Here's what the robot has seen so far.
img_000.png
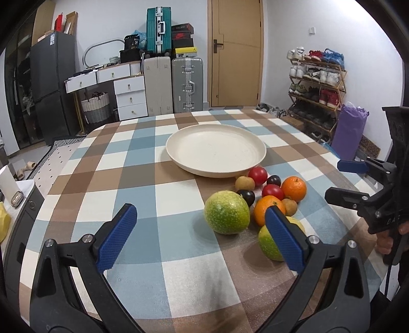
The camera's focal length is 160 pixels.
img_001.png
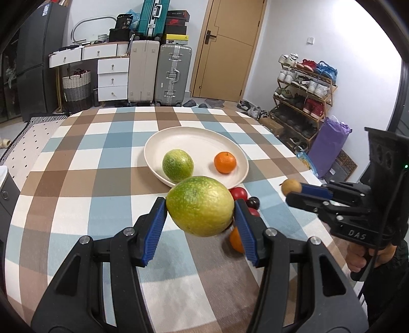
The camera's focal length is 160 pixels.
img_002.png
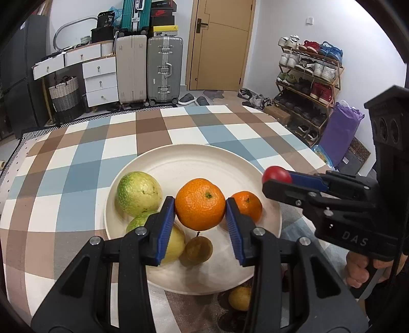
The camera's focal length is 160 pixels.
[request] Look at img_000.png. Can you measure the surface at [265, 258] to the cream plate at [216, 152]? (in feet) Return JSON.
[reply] {"estimate_ft": 0.9}
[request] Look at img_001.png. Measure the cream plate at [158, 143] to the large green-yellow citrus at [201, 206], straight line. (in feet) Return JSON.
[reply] {"estimate_ft": 1.0}
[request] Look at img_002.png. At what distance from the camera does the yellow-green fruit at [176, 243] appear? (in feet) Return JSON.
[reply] {"estimate_ft": 0.4}
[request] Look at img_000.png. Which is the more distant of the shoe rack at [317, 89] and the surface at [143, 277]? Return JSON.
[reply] {"estimate": "shoe rack at [317, 89]"}
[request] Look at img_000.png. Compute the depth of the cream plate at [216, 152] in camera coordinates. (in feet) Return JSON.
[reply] {"estimate_ft": 1.2}
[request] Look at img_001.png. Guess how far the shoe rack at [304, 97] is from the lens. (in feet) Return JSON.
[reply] {"estimate_ft": 5.0}
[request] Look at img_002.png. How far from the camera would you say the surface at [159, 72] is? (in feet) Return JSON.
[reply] {"estimate_ft": 5.0}
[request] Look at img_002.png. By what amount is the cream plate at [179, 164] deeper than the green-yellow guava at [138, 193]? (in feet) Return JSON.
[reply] {"estimate_ft": 0.3}
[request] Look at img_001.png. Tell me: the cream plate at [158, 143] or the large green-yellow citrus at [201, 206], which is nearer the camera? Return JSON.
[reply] {"estimate": "large green-yellow citrus"}
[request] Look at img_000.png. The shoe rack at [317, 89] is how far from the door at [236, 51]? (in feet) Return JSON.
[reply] {"estimate_ft": 4.8}
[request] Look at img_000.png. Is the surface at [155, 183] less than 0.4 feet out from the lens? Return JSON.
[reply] {"estimate": false}
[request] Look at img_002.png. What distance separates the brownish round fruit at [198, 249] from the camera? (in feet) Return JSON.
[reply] {"estimate_ft": 0.5}
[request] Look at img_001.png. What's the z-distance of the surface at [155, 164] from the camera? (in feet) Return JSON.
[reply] {"estimate_ft": 1.1}
